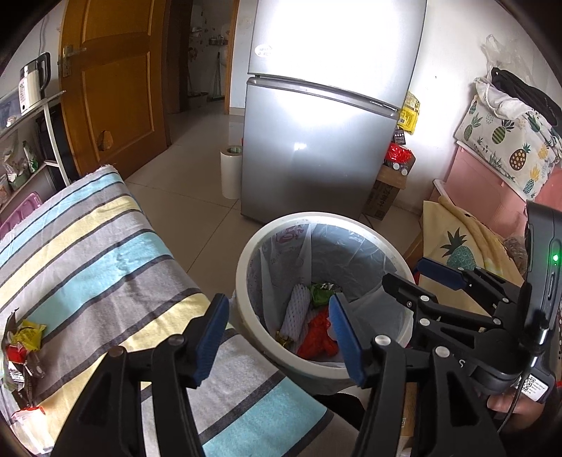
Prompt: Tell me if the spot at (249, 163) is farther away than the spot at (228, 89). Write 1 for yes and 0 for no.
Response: 0

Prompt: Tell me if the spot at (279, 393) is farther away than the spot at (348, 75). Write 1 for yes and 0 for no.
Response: 0

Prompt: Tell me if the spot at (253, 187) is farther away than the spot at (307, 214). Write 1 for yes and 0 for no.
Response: 1

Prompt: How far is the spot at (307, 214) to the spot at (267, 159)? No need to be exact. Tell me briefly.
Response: 461 millimeters

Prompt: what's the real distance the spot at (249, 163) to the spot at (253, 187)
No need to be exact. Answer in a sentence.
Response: They're about 103 millimeters apart.

